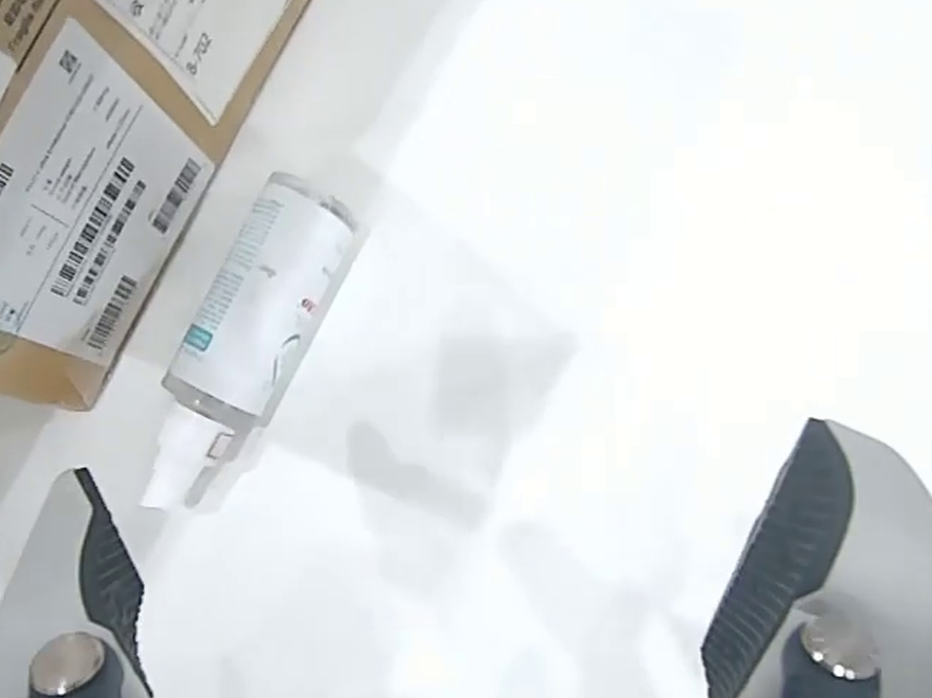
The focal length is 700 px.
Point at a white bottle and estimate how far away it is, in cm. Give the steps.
Location: (257, 302)
Endpoints: (157, 504), (323, 196)
Size in pixels = √((323 − 157)² + (504 − 196)²) = 350 px
Physical size ≈ 14.5 cm
Distance = focal length × physical size ÷ size in pixels = 700 × 14.5 ÷ 350 = 29.0 cm
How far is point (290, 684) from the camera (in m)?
0.276
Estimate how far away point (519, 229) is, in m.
0.290
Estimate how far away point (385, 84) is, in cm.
30.8
